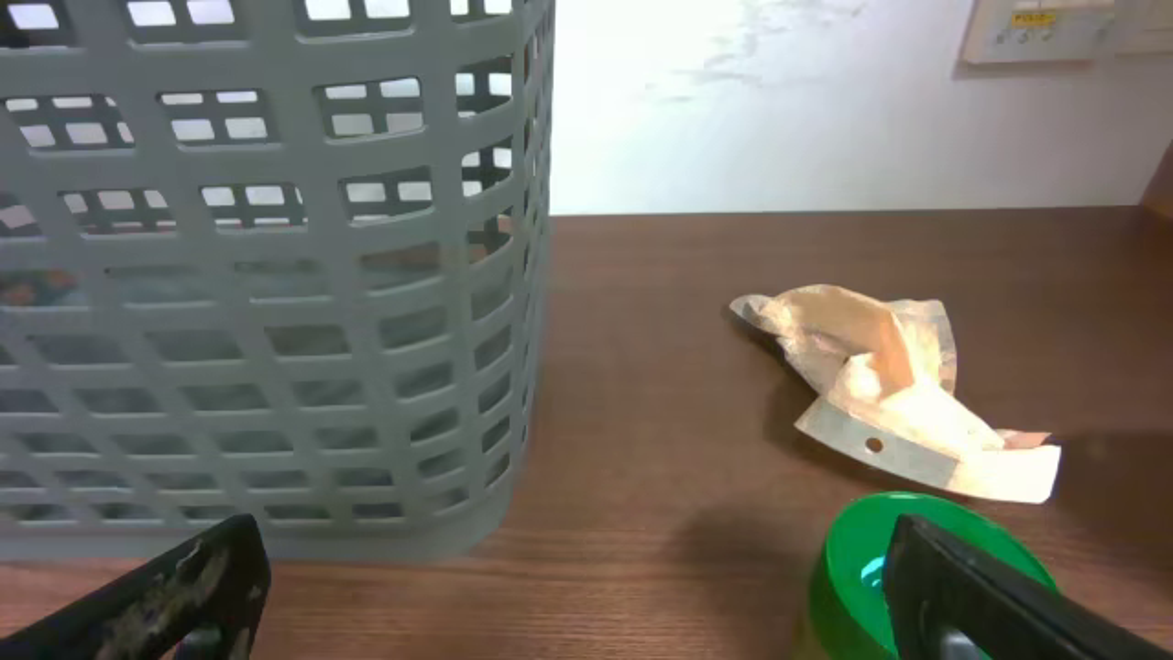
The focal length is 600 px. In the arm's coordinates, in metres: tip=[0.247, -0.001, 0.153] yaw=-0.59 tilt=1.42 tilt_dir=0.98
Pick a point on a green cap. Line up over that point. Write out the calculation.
Green cap: at (845, 607)
Going straight down, the gripper lands: below the image
Gap right in the image ≈ 0.072 m
Gap up in the image ≈ 0.036 m
Image right, in the arm's axes = (cos(yaw), sin(yaw)) = (cos(-0.59), sin(-0.59)) = (0.831, -0.556)
Image up, in the arm's axes = (-sin(yaw), cos(yaw)) = (0.556, 0.831)
Move = gap right × image right + gap up × image up = 0.072 × (0.831, -0.556) + 0.036 × (0.556, 0.831) = (0.080, -0.010) m
New position = tip + move = (0.247, -0.001) + (0.080, -0.010) = (0.327, -0.011) m
Length of the move = √(0.080² + (-0.010)²) = 0.081 m
Lined up already (within 0.02 m)? 0.081 ≥ 0.02, so no
